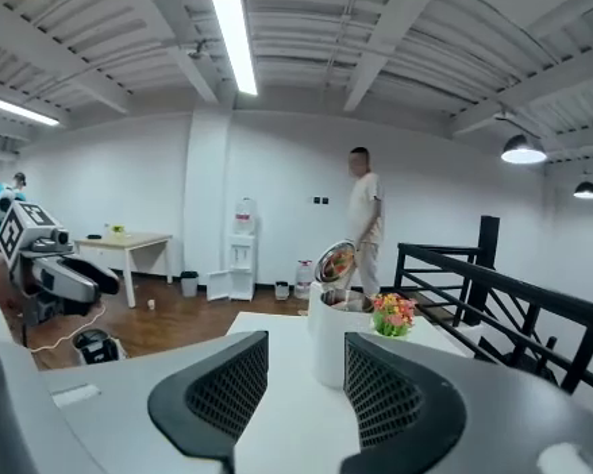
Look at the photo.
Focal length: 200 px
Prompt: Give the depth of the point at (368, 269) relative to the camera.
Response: 1.91m

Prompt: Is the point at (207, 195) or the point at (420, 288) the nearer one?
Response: the point at (420, 288)

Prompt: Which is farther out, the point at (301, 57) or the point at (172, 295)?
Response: the point at (172, 295)

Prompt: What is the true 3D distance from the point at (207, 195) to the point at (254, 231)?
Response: 0.83m

